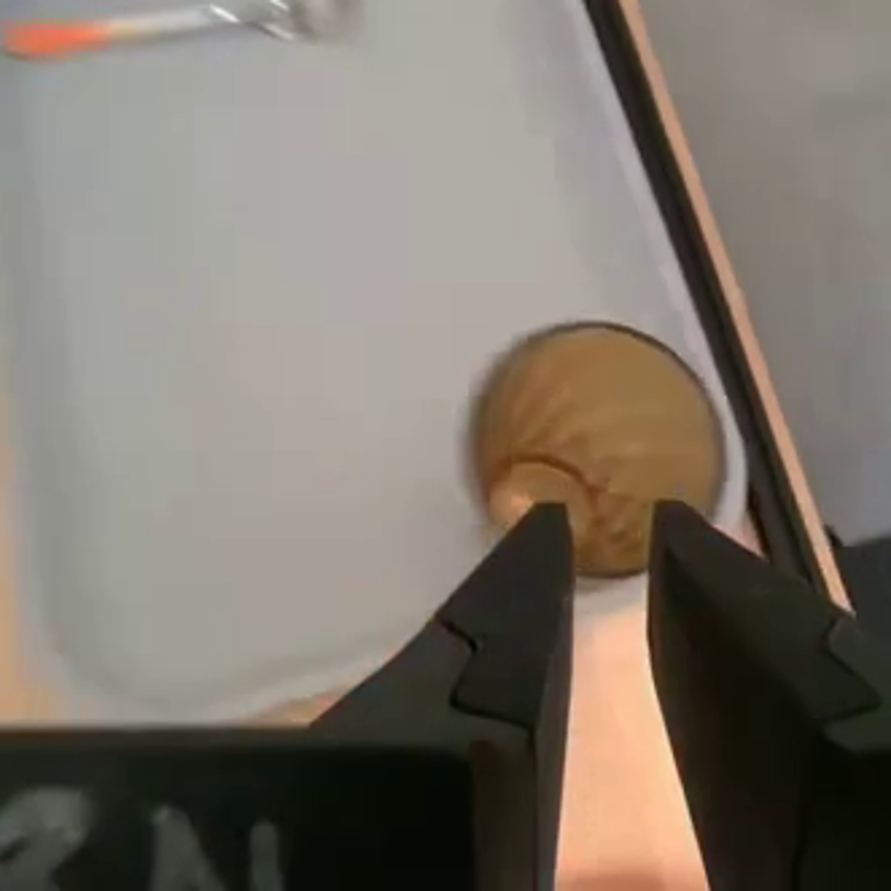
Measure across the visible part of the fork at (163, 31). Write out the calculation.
Actual size ~ 20.1 cm
Edge pixels: (13, 55), (358, 0)
Size in the image = sqrt((358 - 13)**2 + (55 - 0)**2) = 349 px
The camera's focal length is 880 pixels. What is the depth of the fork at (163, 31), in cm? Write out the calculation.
Depth = focal length * actual size / size in the image = 880 * 20.1 / 349 = 50.7 cm
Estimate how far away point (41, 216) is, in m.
0.473
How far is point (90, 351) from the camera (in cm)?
45.5
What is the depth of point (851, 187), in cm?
150.1
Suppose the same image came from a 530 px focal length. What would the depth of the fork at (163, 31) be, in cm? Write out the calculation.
Depth = focal length * actual size / size in the image = 530 * 20.1 / 349 = 30.5 cm
